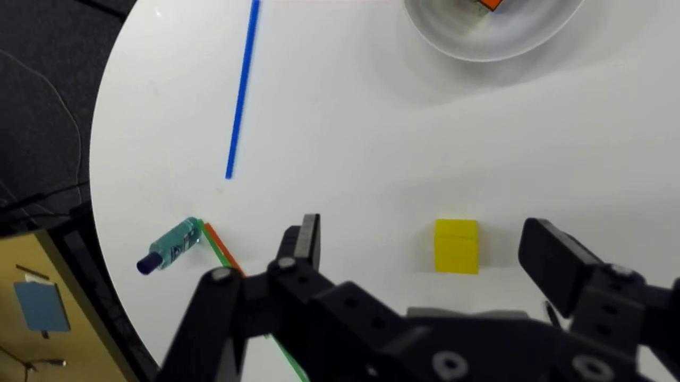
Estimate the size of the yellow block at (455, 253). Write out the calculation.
Physical size ≈ 6.6 cm
Edges: (455, 273), (457, 220)
Size in pixels = √((457 − 455)² + (273 − 220)²) = 53 px
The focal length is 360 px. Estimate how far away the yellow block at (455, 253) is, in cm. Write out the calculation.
Distance from the camera = focal length × physical size ÷ size in pixels = 360 × 6.6 ÷ 53 = 44.8 cm
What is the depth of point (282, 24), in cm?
44.7
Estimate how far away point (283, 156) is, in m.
0.52
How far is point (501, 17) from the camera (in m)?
0.37
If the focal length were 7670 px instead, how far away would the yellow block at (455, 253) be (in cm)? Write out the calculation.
Distance from the camera = focal length × physical size ÷ size in pixels = 7670 × 6.6 ÷ 53 = 955.1 cm
